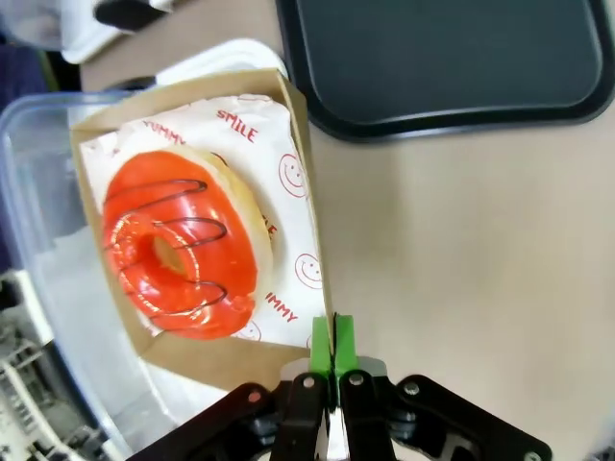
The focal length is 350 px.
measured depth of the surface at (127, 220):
13.7cm
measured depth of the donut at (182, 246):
13.1cm
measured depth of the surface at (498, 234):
24.9cm
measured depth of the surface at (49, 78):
39.8cm
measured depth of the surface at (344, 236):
29.8cm
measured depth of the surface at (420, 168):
25.8cm
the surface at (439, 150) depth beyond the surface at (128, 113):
11.1cm
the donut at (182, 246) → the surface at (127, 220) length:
3.1cm
